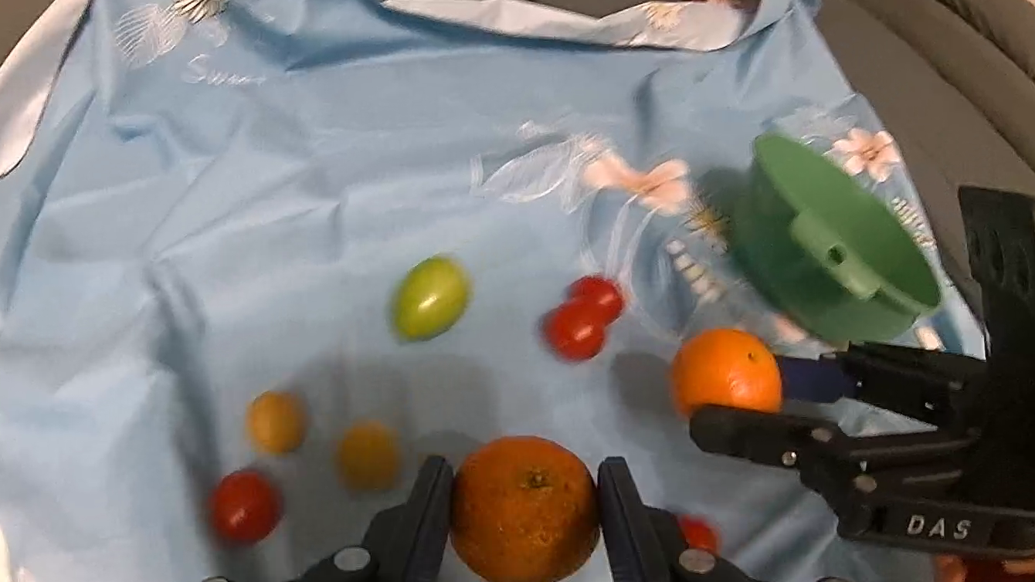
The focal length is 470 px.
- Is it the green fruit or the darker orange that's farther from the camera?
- The green fruit
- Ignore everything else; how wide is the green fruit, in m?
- 0.043 m
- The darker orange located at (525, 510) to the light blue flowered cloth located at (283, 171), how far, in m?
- 0.239 m
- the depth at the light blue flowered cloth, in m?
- 0.234 m
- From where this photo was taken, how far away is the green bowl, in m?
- 0.242 m
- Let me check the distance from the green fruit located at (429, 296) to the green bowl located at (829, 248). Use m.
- 0.232 m
